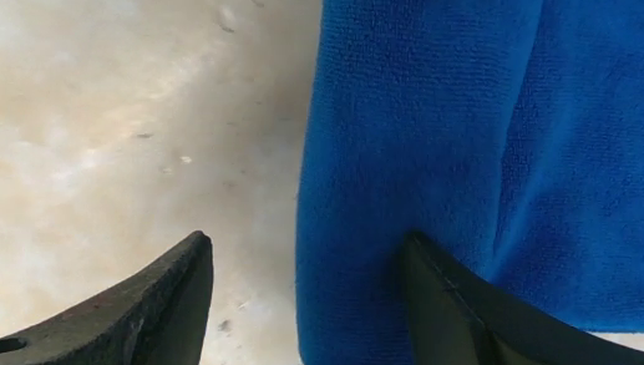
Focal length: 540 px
I want the one farther from the camera, point (346,10) or point (625,248). Reply in plain English.

It's point (625,248).

Can you estimate how far point (625,248) is from point (350,23)? Reply in plain English.

roughly 12 centimetres

What is the depth value of point (201,328)? Reply in plain English.

Around 13 centimetres.

the depth at point (146,15)? Reply in plain English.

Estimated at 16 centimetres.

checking depth order, point (223,182) or point (350,23) nearer the camera? Reply in plain English.

Pretty sure it's point (350,23).

How far from the camera would you say point (346,228) is? Reply in plain English.

About 14 centimetres from the camera.

